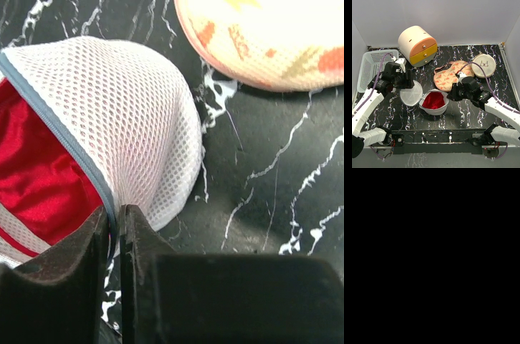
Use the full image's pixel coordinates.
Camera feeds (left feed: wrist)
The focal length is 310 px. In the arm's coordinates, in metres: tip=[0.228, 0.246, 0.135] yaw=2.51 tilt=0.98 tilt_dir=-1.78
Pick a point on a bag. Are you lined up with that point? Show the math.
Bag: at (128, 107)
Spot straight below the gripper: (181, 197)
Error right in the picture ≈ 0.000 m
Error up in the picture ≈ 0.052 m
Picture right, in the arm's axes = (cos(yaw), sin(yaw)) = (cos(2.51), sin(2.51)) = (-0.807, 0.590)
Picture up, in the arm's axes = (-sin(yaw), cos(yaw)) = (-0.590, -0.807)
Move = error right * picture right + error up * picture up = 0.000 * (-0.807, 0.590) + 0.052 * (-0.590, -0.807) = (-0.031, -0.042) m
Target = tip + move = (0.228, 0.246) + (-0.031, -0.042) = (0.197, 0.204) m
Length of the move = sqrt((-0.031)^2 + (-0.042)^2) = 0.052 m
Lined up (within 0.02 m)? 0.052 >= 0.02, so no
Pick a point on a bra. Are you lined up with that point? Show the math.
Bra: at (21, 165)
Spot straight below the gripper: (181, 197)
Error right in the picture ≈ -0.093 m
Error up in the picture ≈ 0.024 m
Picture right, in the arm's axes = (cos(yaw), sin(yaw)) = (cos(2.51), sin(2.51)) = (-0.807, 0.590)
Picture up, in the arm's axes = (-sin(yaw), cos(yaw)) = (-0.590, -0.807)
Move = error right * picture right + error up * picture up = -0.093 * (-0.807, 0.590) + 0.024 * (-0.590, -0.807) = (0.061, -0.074) m
Target = tip + move = (0.228, 0.246) + (0.061, -0.074) = (0.289, 0.172) m
Length of the move = sqrt(0.061^2 + (-0.074)^2) = 0.096 m
Lined up (within 0.02 m)? 0.096 >= 0.02, so no
